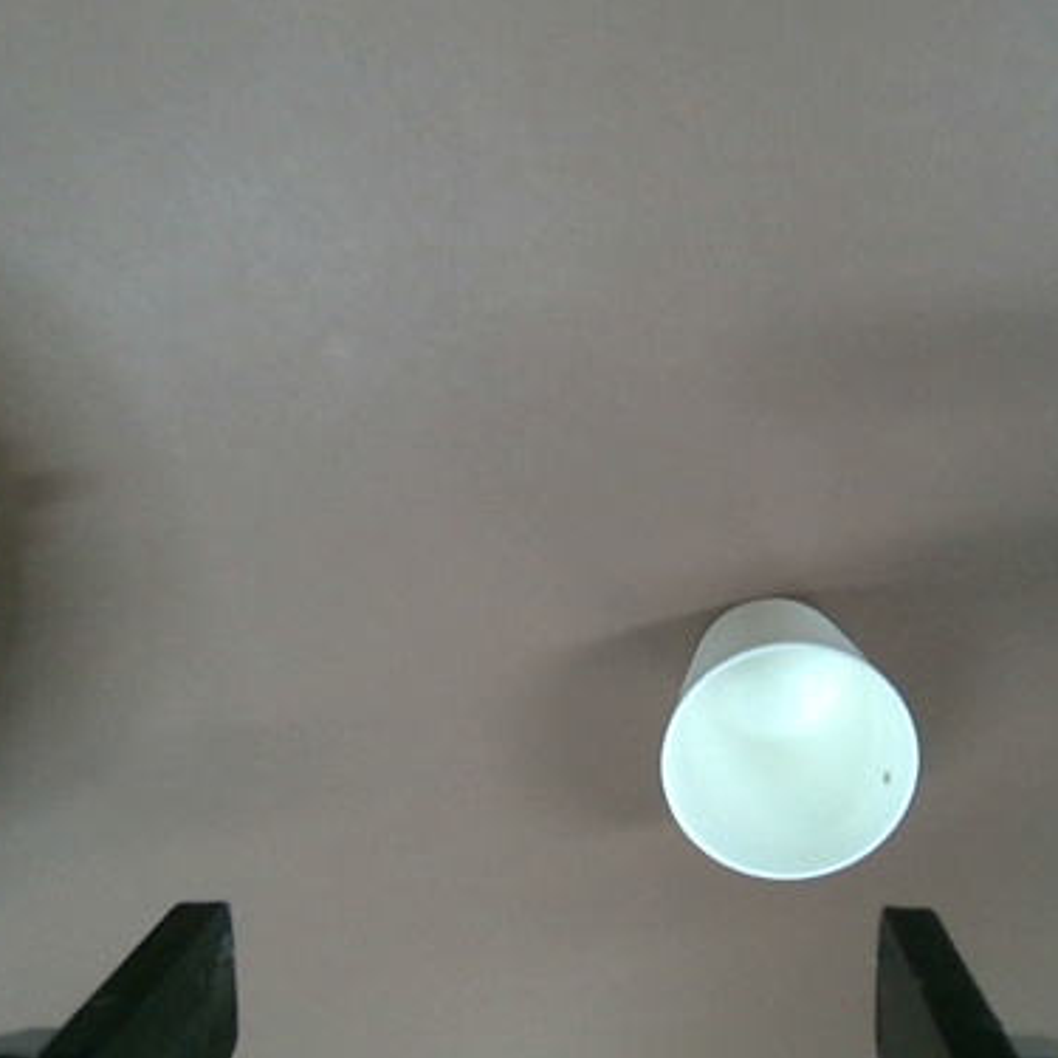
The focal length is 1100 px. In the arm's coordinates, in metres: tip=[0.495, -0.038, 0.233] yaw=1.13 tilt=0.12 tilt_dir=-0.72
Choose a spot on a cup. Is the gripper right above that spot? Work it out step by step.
Cup: at (794, 757)
Going straight down, the gripper lands at: (617, 587)
Error right in the image ≈ 0.064 m
Error up in the image ≈ -0.061 m
Image right, in the arm's axes = (cos(yaw), sin(yaw)) = (cos(1.13), sin(1.13)) = (0.427, 0.904)
Image up, in the arm's axes = (-sin(yaw), cos(yaw)) = (-0.904, 0.427)
Move = error right · image right + error up · image up = 0.064 · (0.427, 0.904) + (-0.061) · (-0.904, 0.427) = (0.082, 0.032) m
Target = tip + move = (0.495, -0.038) + (0.082, 0.032) = (0.577, -0.006) m
Distance to move = √(0.082² + 0.032²) = 0.088 m
Lined up (within 0.02 m)? 0.088 ≥ 0.02, so no
